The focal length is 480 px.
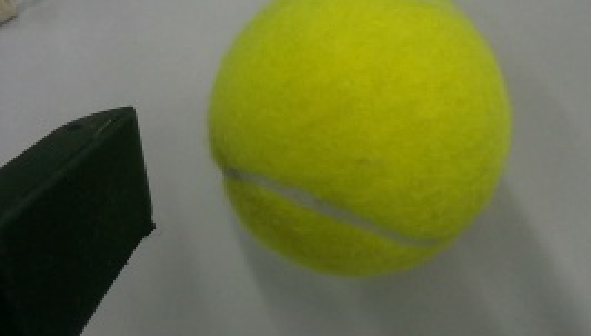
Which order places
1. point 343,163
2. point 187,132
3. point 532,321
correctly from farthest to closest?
1. point 187,132
2. point 532,321
3. point 343,163

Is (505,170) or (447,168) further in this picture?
(505,170)

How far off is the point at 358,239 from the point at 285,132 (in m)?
0.02

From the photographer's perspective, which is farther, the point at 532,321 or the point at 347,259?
the point at 532,321

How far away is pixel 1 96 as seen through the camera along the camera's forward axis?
16.5 centimetres

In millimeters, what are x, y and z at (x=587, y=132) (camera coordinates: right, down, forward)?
(84, -10, 130)

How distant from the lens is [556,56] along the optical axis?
0.14m

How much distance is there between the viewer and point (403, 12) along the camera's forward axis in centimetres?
8.3

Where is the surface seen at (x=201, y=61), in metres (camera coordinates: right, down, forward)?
(-0.030, -0.034, 0.156)

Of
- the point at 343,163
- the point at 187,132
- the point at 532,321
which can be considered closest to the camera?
the point at 343,163

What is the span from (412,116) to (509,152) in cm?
6.8

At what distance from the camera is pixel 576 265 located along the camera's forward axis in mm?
122

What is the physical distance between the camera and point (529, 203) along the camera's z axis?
12.8 cm

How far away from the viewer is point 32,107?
0.531 feet

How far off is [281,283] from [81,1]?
119 millimetres

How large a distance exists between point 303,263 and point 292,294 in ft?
0.11

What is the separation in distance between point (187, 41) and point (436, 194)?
0.351ft

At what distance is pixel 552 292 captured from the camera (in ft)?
0.40

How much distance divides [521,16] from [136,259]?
0.14 meters

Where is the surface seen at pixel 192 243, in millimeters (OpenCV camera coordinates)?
(-28, 21, 140)

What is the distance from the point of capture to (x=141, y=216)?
0.283 ft

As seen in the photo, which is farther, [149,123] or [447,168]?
[149,123]

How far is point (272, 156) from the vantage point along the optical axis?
0.09 m
